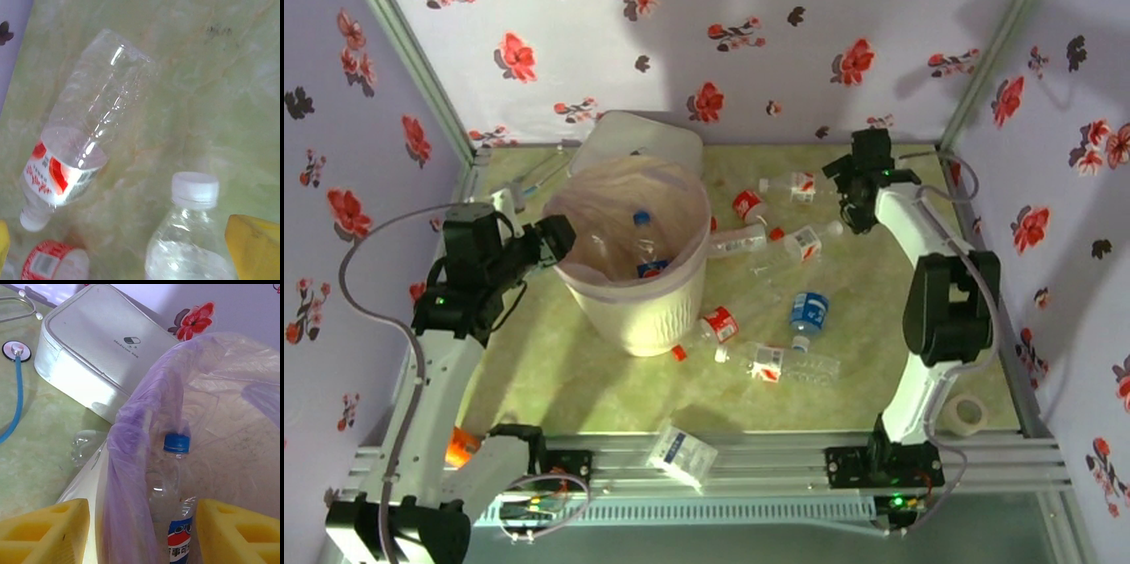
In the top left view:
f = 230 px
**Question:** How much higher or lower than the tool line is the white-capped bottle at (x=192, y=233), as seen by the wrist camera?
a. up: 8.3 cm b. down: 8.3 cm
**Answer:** b. down: 8.3 cm

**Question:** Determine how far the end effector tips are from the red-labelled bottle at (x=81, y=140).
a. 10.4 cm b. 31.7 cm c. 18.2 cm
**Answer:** a. 10.4 cm

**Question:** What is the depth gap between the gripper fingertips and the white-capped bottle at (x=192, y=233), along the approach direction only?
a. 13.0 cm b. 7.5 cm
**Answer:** b. 7.5 cm

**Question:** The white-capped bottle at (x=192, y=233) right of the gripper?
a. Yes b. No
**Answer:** a. Yes

